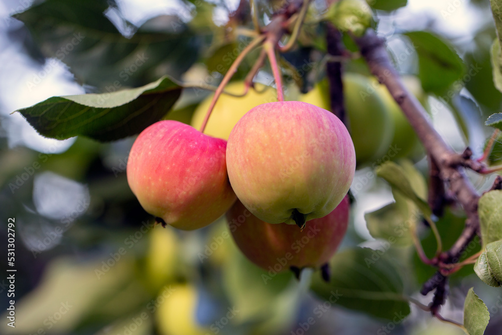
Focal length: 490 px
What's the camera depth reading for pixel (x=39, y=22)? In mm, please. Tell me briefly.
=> Roughly 250 millimetres.
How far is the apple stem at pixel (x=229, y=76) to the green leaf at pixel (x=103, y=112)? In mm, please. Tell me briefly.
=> Looks like 48 millimetres.
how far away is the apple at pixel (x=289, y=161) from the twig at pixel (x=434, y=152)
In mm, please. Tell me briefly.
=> Just about 87 millimetres.
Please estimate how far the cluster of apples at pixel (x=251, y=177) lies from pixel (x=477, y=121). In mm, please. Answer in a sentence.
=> My estimate is 182 millimetres.
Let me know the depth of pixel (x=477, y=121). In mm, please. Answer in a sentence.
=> It's 277 millimetres away.
